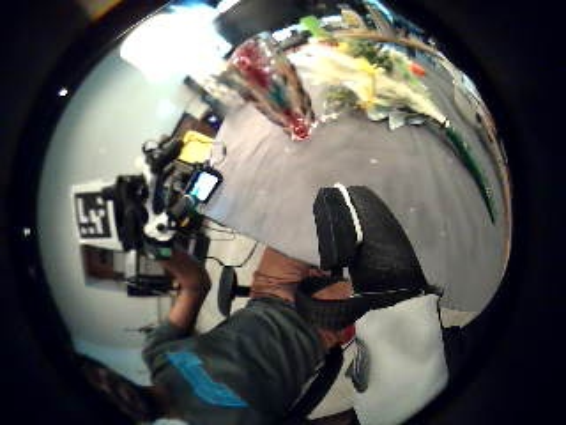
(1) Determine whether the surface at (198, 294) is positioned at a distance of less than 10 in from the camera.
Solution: No.
